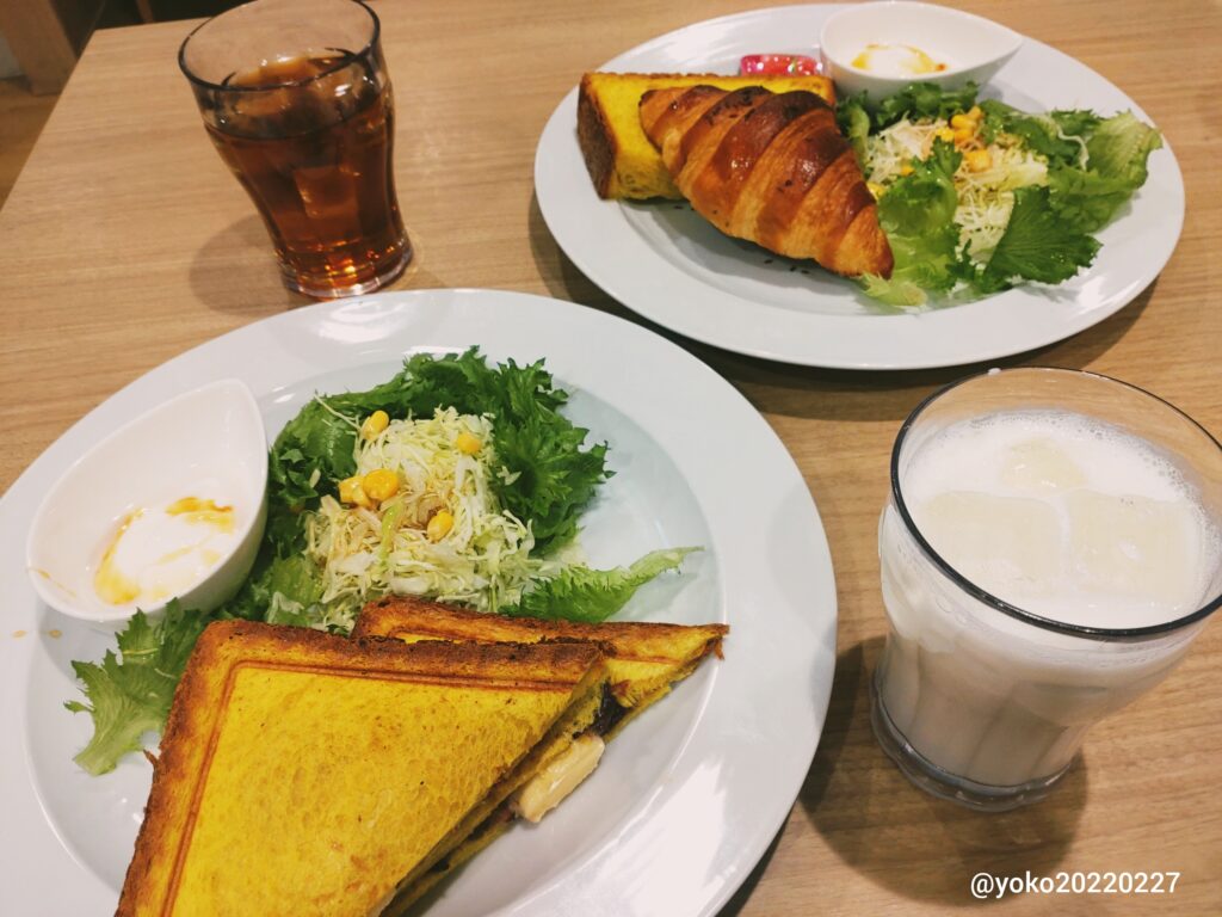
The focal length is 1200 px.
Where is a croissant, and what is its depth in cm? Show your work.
Position in the image: (770, 171)
Edge pixels: (646, 93), (893, 259)
Size in pixels = sqrt((893 - 646)**2 + (259 - 93)**2) = 298 px
Real size ~ 11.4 cm
Distance = focal length * real size / size in pixels = 1200 * 11.4 / 298 = 45.9 cm
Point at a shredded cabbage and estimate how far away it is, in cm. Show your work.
Position in the image: (406, 517)
Edge pixels: (320, 566), (506, 473)
Size in pixels = sqrt((506 - 320)**2 + (566 - 473)**2) = 208 px
Real size ~ 6.7 cm
Distance = focal length * real size / size in pixels = 1200 * 6.7 / 208 = 38.7 cm
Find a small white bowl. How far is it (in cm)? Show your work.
Position in the image: (153, 485)
Edge pixels: (43, 599), (260, 423)
Size in pixels = sqrt((260 - 43)**2 + (599 - 423)**2) = 279 px
Real size ~ 8.7 cm
Distance = focal length * real size / size in pixels = 1200 * 8.7 / 279 = 37.4 cm
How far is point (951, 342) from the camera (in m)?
0.407
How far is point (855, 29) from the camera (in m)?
0.552
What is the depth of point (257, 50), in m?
0.455
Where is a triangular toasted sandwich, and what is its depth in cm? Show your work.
Position in the image: (623, 645)
Edge pixels: (359, 615), (718, 652)
Size in pixels = sqrt((718 - 359)**2 + (652 - 615)**2) = 361 px
Real size ~ 10.1 cm
Distance = focal length * real size / size in pixels = 1200 * 10.1 / 361 = 33.6 cm
